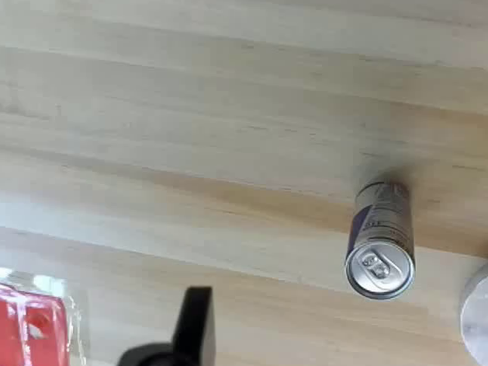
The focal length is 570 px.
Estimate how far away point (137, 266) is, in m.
0.653
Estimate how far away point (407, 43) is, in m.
0.486
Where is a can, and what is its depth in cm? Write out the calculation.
Position in the image: (379, 264)
Opposite edges: (349, 240), (413, 240)
Span in pixels = 413 - 349 = 64 px
True span ≈ 5.0 cm
Distance from the camera = focal length × true span / span in pixels = 570 × 5.0 / 64 = 44.5 cm
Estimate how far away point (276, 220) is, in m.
0.587
